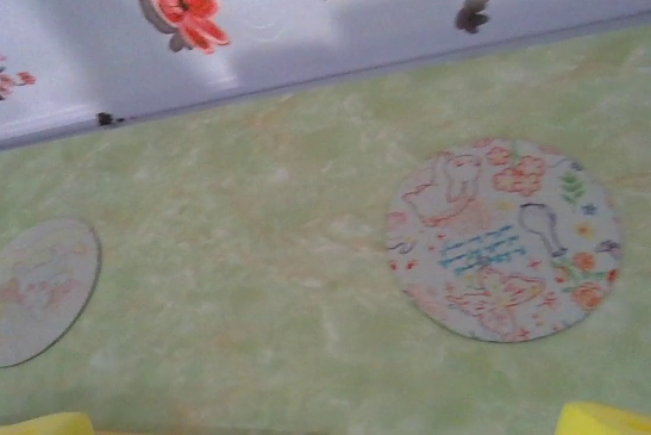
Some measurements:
[request] If an object at the centre and the patterned coaster located at <505, 240> were listed from left to right, would the patterned coaster located at <505, 240> be listed before or after the centre object?
[reply] After.
[request] If the camera were level and pointing due south, would the patterned coaster located at <505, 240> be toward the west or east?
[reply] West.
